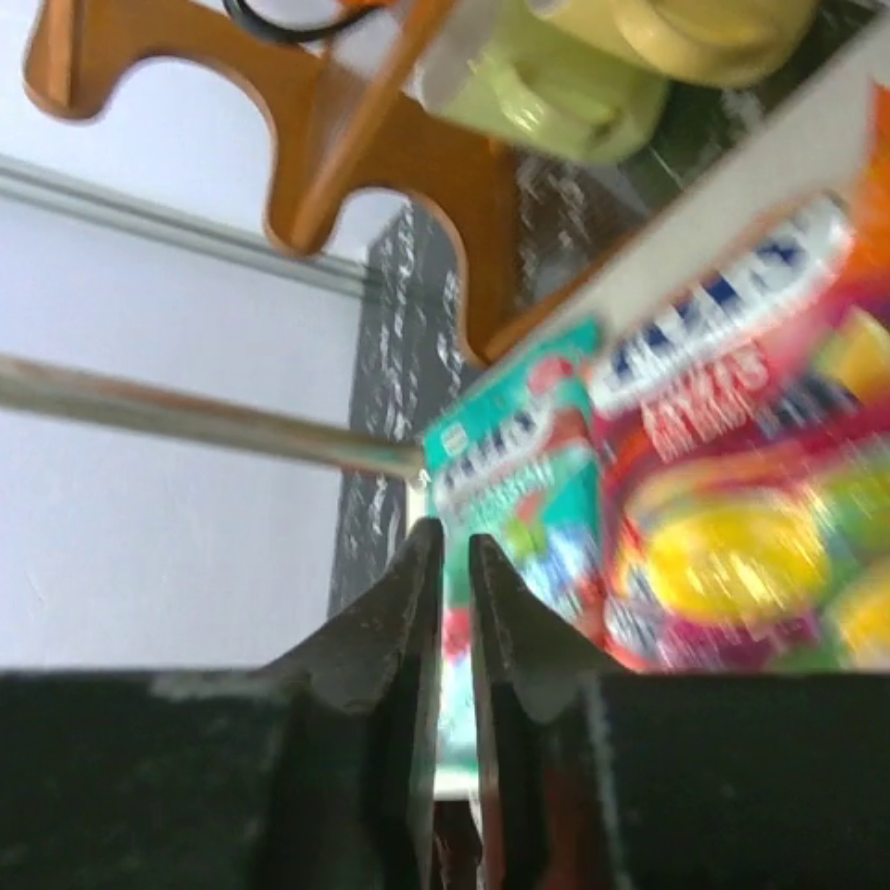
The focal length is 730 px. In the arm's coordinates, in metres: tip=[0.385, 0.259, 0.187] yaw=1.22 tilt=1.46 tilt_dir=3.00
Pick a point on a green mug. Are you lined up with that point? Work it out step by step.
Green mug: pixel (501, 73)
Going straight down, the gripper lands at: (725, 593)
Offset right in the image ≈ -0.052 m
Offset up in the image ≈ 0.243 m
Image right, in the arm's axes = (cos(yaw), sin(yaw)) = (cos(1.22), sin(1.22)) = (0.344, 0.939)
Image up, in the arm's axes = (-sin(yaw), cos(yaw)) = (-0.939, 0.344)
Move = offset right × image right + offset up × image up = -0.052 × (0.344, 0.939) + 0.243 × (-0.939, 0.344) = (-0.246, 0.035) m
New position = tip + move = (0.385, 0.259) + (-0.246, 0.035) = (0.139, 0.294) m
Length of the move = √((-0.246)² + 0.035²) = 0.248 m
Lined up (within 0.02 m)? 0.248 ≥ 0.02, so no
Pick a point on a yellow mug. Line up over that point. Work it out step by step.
Yellow mug: pixel (703, 41)
Going straight down, the gripper lands at: (725, 593)
Offset right in the image ≈ 0.023 m, after correcting for the viewing angle (in raw pixels, the point is left of the landing spot)
Offset up in the image ≈ 0.195 m
Image right, in the arm's axes = (cos(yaw), sin(yaw)) = (cos(1.22), sin(1.22)) = (0.344, 0.939)
Image up, in the arm's axes = (-sin(yaw), cos(yaw)) = (-0.939, 0.344)
Move = offset right × image right + offset up × image up = 0.023 × (0.344, 0.939) + 0.195 × (-0.939, 0.344) = (-0.175, 0.089) m
New position = tip + move = (0.385, 0.259) + (-0.175, 0.089) = (0.210, 0.348) m
Length of the move = √((-0.175)² + 0.089²) = 0.196 m
Lined up to begin with (within 0.02 m)? 0.196 ≥ 0.02, so no
